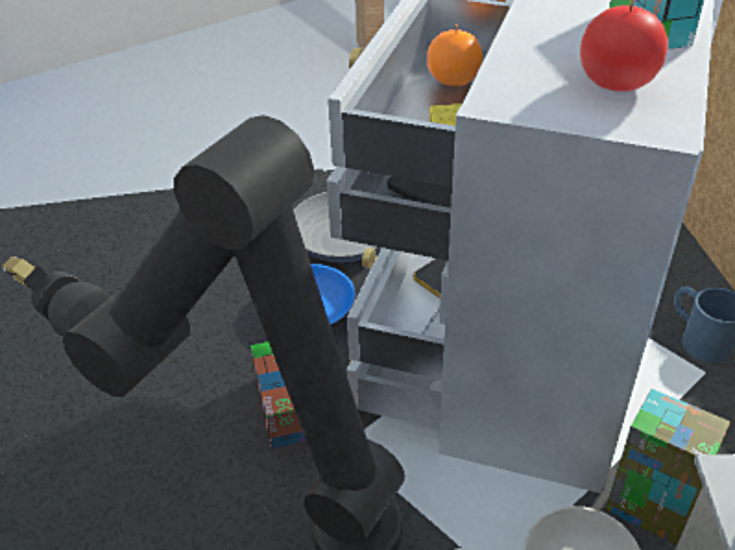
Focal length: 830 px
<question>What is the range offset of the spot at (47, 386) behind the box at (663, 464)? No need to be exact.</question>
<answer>Estimated 272 millimeters.</answer>
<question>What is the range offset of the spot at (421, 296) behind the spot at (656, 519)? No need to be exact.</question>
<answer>Estimated 166 millimeters.</answer>
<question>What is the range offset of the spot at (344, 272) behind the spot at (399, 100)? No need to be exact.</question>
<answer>Estimated 375 millimeters.</answer>
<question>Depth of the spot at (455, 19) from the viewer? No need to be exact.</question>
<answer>Somewhere near 968 millimeters.</answer>
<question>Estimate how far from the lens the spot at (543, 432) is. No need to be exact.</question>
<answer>Approximately 923 millimeters.</answer>
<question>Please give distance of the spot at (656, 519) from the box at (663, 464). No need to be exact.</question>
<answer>Roughly 95 millimeters in a straight line.</answer>
